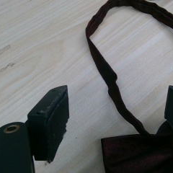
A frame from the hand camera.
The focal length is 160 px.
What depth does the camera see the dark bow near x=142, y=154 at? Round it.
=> 12 cm
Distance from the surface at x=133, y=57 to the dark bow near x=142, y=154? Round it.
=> 9 cm
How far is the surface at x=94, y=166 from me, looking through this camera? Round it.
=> 12 cm
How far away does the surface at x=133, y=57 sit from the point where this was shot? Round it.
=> 16 cm
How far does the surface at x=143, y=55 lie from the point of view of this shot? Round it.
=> 16 cm
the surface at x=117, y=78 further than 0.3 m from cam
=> nope
